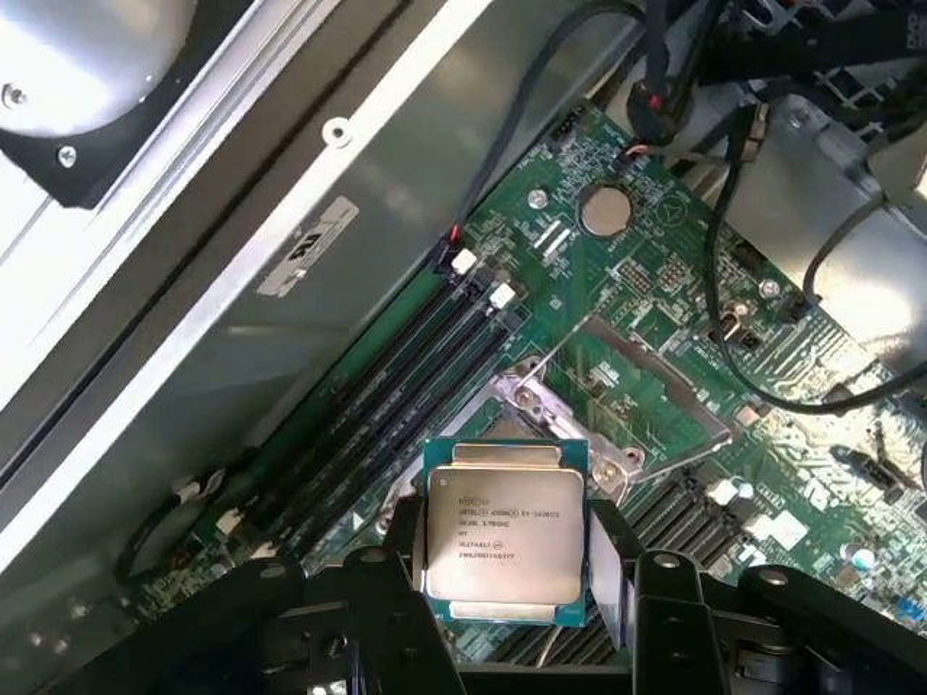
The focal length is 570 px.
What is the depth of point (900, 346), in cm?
24.2
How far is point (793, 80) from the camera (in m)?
0.231
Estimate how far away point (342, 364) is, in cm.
25.2
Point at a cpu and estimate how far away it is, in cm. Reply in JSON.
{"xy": [504, 529], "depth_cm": 14.1}
